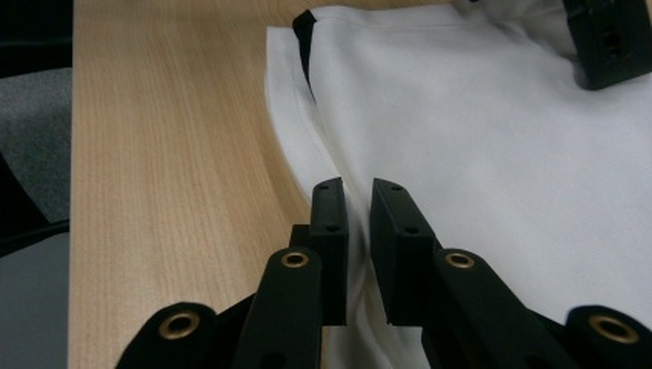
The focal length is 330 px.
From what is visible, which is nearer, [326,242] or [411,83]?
[326,242]

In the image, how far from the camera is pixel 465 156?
4.92 inches

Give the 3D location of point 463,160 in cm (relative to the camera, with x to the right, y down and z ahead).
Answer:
(5.1, -0.9, 12.3)

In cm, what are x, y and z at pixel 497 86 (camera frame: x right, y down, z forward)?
(8.3, -4.7, 15.9)

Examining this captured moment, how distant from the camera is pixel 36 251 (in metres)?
0.245

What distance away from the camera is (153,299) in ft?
0.352

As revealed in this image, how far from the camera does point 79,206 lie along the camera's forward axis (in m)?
0.124

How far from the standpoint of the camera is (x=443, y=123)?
137 mm

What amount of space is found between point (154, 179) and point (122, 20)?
12.0cm

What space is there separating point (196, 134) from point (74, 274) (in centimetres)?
6.9

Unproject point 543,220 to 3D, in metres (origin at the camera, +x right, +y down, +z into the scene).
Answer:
(0.070, 0.011, 0.107)

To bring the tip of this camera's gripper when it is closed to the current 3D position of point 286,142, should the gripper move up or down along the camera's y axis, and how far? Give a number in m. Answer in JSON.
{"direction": "up", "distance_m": 0.026}

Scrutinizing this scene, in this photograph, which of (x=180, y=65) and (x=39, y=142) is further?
(x=39, y=142)

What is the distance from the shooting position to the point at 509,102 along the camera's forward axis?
152 mm

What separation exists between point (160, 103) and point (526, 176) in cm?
15.8

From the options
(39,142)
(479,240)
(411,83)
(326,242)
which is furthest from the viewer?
(39,142)

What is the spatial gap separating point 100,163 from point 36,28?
0.150m

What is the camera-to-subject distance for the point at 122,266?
0.112 metres

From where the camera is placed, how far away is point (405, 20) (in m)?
0.185

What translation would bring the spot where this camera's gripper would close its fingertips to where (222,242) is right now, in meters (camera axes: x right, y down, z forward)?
(-0.046, 0.012, 0.006)

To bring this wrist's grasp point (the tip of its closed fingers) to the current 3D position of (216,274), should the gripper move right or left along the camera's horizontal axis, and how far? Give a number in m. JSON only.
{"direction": "left", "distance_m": 0.046}

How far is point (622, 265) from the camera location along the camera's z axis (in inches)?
3.84

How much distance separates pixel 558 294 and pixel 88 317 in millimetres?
140

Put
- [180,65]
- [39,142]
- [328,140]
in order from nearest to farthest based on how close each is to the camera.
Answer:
[328,140], [180,65], [39,142]

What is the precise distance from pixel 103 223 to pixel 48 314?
15.9 centimetres

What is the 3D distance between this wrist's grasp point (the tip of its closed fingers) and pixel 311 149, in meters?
0.028
